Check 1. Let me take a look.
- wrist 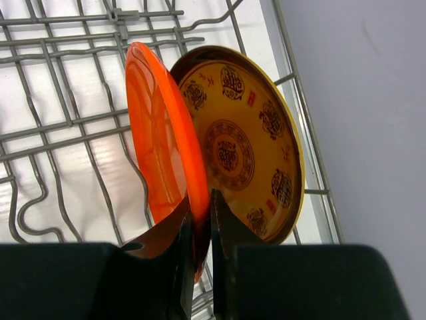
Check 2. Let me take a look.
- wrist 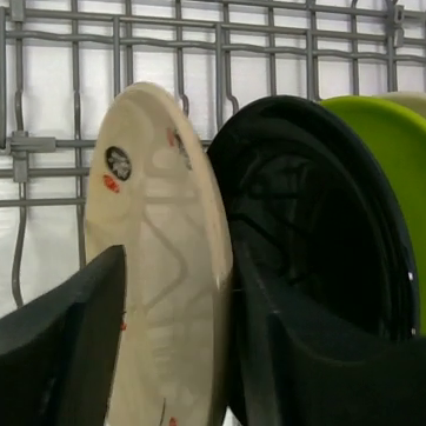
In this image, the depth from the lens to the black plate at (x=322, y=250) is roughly 16.7 cm.
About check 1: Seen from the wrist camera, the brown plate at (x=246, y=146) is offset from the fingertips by 2.8 cm to the right.
